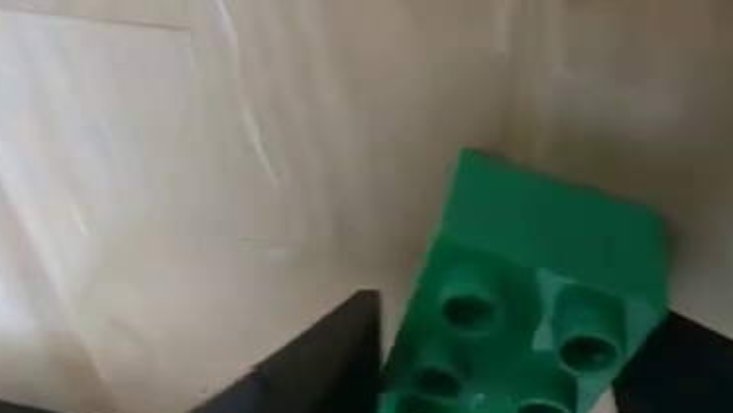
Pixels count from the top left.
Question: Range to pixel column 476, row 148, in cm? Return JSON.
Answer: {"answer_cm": 8.8}

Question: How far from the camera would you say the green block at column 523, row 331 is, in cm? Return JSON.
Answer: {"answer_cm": 8.1}

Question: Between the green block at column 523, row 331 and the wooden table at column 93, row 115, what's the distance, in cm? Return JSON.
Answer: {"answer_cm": 7.4}

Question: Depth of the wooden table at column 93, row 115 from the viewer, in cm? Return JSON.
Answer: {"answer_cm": 10.5}

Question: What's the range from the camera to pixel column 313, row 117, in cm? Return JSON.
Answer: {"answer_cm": 9.3}

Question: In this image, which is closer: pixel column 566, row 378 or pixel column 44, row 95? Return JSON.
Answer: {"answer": "pixel column 566, row 378"}

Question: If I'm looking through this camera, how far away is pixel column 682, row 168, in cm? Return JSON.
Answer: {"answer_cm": 8.0}

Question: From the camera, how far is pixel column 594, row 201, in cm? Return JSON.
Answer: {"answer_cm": 8.4}

